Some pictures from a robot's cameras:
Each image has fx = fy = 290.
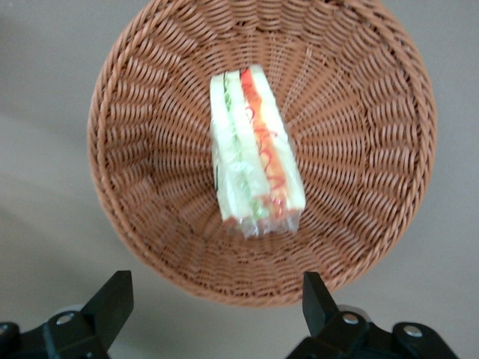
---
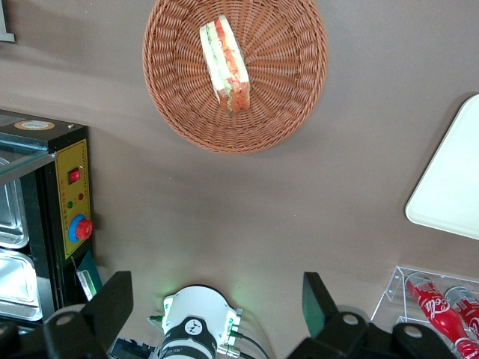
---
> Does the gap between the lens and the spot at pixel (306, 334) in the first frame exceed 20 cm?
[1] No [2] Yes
[2]
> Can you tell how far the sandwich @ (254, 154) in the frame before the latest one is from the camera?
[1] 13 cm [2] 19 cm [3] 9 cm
[2]
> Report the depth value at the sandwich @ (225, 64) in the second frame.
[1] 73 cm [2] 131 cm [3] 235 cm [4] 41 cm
[4]
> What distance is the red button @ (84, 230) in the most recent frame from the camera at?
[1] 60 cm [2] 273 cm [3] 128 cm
[1]
